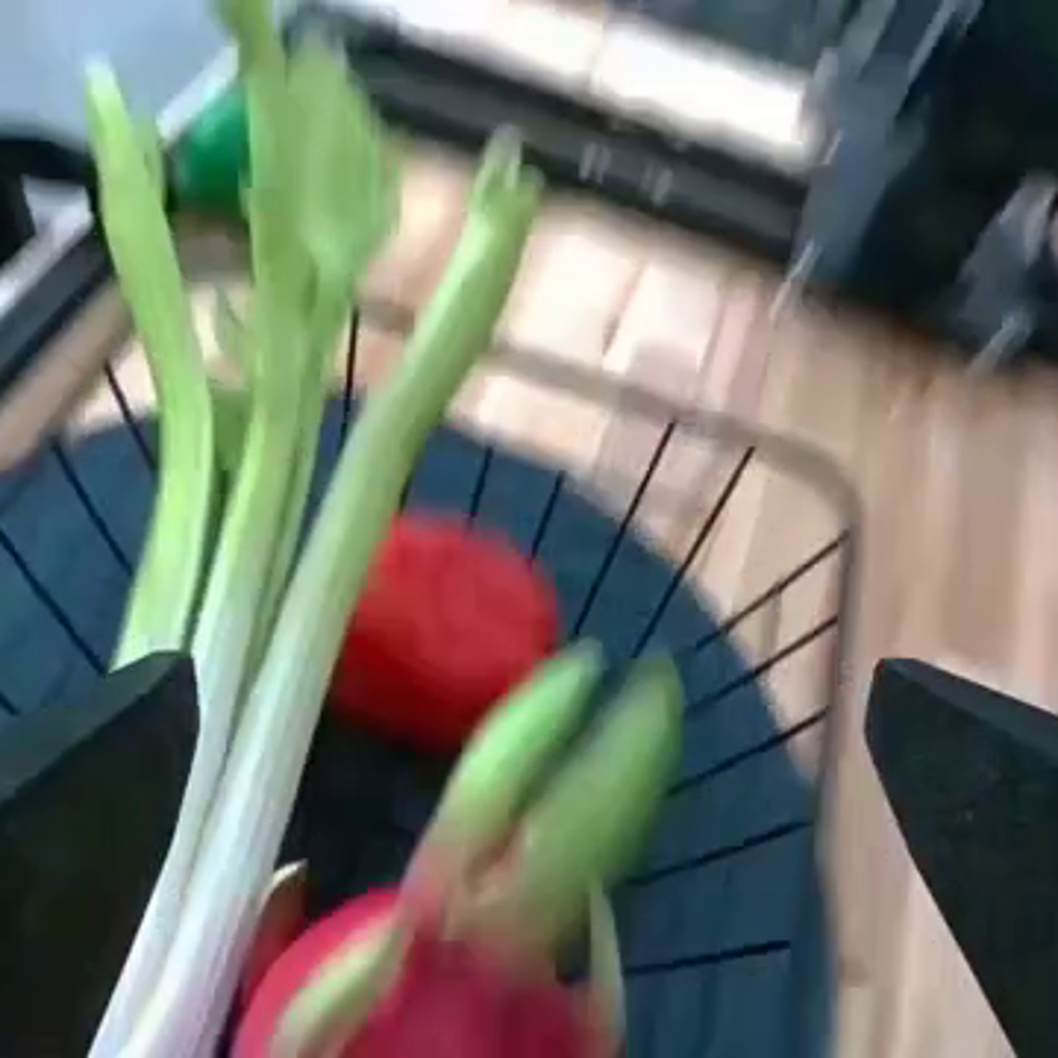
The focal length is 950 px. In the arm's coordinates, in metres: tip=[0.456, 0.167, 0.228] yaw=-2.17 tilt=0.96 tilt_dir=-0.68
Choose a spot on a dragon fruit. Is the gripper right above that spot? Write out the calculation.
Dragon fruit: pixel (436, 956)
Going straight down, the gripper lands at: (442, 957)
Gap right in the picture ≈ -0.001 m
Gap up in the picture ≈ 0.000 m
Picture right, in the arm's axes = (cos(yaw), sin(yaw)) = (cos(-2.17), sin(-2.17)) = (-0.564, -0.826)
Picture up, in the arm's axes = (-sin(yaw), cos(yaw)) = (0.826, -0.564)
Move = gap right × picture right + gap up × picture up = -0.001 × (-0.564, -0.826) + 0.000 × (0.826, -0.564) = (0.001, 0.001) m
New position = tip + move = (0.456, 0.167) + (0.001, 0.001) = (0.457, 0.168) m
Length of the move = √(0.001² + 0.001²) = 0.001 m
Lined up (within 0.02 m)? 0.001 < 0.02, so yes
